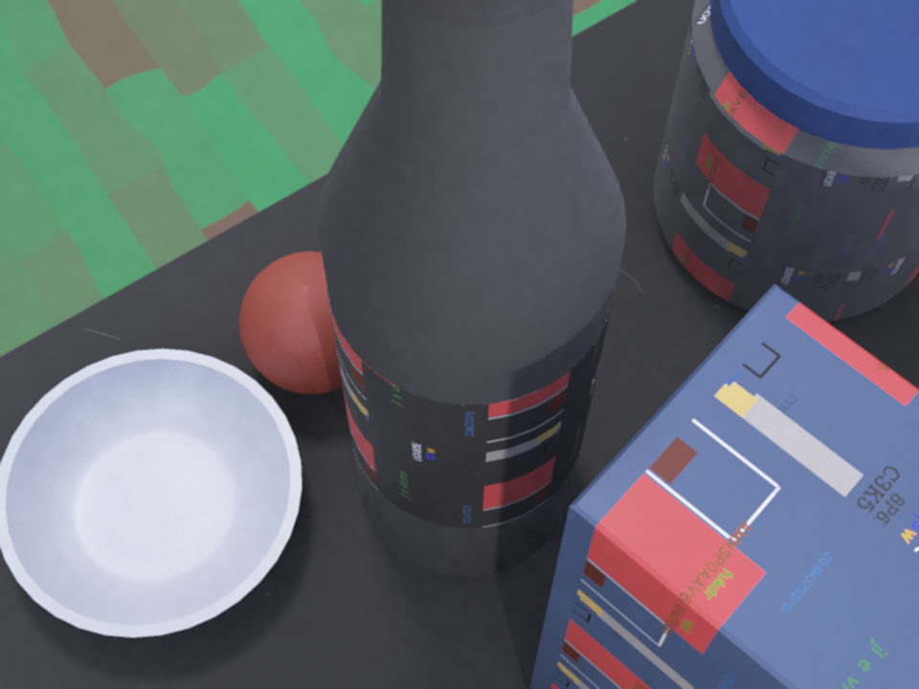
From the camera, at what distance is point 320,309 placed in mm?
381

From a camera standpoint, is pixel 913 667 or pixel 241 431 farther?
pixel 241 431

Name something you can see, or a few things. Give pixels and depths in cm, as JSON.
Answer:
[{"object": "ball", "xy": [292, 325], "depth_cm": 38.0}]

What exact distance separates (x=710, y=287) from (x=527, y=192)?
0.189m

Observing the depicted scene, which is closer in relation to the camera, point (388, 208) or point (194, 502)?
point (388, 208)

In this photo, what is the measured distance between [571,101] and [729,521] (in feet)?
0.250

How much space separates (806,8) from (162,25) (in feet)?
4.323

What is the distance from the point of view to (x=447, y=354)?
0.871 feet

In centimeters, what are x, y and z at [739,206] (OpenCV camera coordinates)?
(7.4, -3.7, 37.9)

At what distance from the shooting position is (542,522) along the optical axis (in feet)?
1.216

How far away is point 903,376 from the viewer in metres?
0.415

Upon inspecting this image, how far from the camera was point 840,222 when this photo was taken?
1.203 ft

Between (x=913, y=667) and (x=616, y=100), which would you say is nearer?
(x=913, y=667)

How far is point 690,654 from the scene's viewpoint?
0.252 meters

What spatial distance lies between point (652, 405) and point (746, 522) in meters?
0.171

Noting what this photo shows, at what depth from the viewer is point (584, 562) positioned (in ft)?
0.849

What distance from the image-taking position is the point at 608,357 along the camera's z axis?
0.418 meters

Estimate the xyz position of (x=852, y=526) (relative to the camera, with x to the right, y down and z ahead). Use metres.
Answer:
(0.066, 0.031, 0.241)
